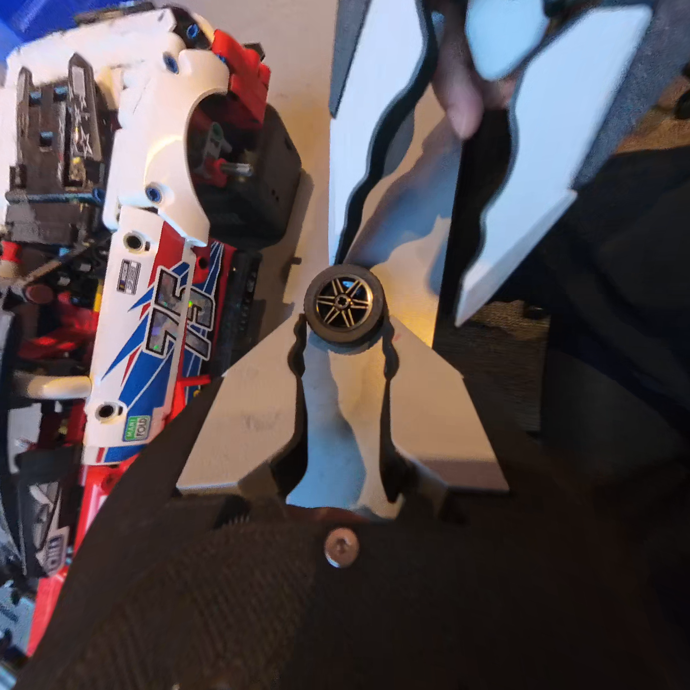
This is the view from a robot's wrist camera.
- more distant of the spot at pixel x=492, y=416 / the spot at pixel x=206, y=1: The spot at pixel x=206, y=1
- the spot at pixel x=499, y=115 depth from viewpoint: 7 inches
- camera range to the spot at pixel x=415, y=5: 4 inches
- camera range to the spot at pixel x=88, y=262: 4 inches
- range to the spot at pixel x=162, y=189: 4 inches
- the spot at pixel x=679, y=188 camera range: 9 inches
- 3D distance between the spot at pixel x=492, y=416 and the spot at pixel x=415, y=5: 5 inches
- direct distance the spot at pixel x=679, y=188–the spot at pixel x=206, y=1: 18 inches
